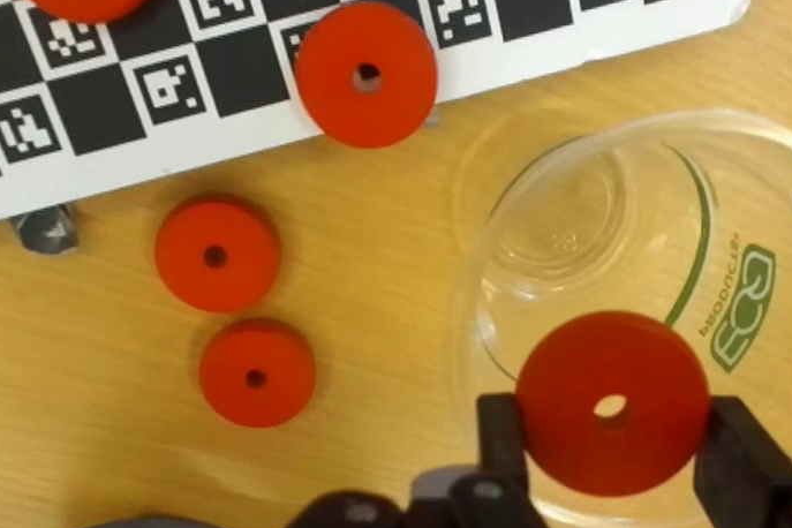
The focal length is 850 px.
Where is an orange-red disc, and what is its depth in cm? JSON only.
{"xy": [611, 356], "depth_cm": 16.4}
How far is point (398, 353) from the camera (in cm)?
28.7
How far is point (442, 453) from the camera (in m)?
0.306
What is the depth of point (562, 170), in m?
0.268
